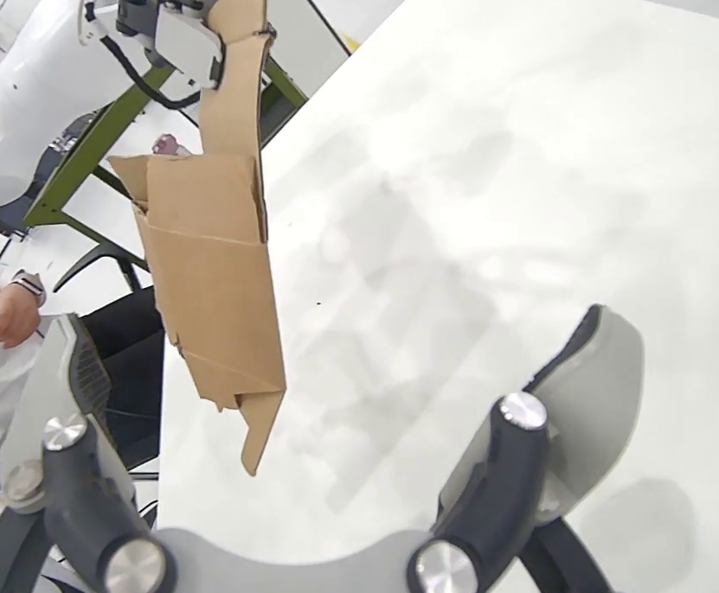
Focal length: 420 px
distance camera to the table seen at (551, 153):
0.295 meters
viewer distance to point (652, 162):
0.249 meters
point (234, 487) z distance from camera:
0.350 meters
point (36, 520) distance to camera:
0.071 meters
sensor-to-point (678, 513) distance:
0.178 meters
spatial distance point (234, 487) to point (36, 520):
0.307 meters
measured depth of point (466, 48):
0.403 meters
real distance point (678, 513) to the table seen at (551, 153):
0.226 meters
